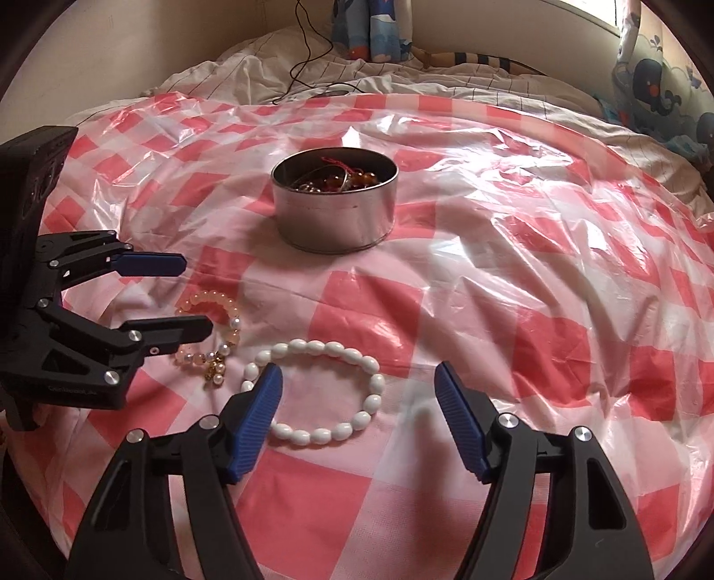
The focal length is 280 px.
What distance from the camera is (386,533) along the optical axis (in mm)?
78

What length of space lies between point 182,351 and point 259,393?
0.09 metres

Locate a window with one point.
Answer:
(598, 14)

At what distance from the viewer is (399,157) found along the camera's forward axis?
0.27 metres

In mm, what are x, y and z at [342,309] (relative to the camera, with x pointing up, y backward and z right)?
(-5, -149, -9)

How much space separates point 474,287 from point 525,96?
68.8 cm

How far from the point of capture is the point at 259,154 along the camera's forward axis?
0.872 ft

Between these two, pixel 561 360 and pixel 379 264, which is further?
pixel 379 264

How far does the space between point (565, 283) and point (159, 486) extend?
0.738 feet

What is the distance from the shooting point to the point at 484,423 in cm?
7.4

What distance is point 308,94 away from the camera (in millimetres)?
499

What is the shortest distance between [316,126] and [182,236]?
0.24m

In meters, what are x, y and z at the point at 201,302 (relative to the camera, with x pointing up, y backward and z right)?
(-0.002, -0.165, -0.107)

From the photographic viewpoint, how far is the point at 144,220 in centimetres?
23.6

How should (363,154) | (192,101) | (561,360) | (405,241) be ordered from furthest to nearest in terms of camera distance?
(192,101), (363,154), (405,241), (561,360)

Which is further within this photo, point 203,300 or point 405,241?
point 405,241

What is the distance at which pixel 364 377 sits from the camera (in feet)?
0.42

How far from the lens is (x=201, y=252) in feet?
0.61
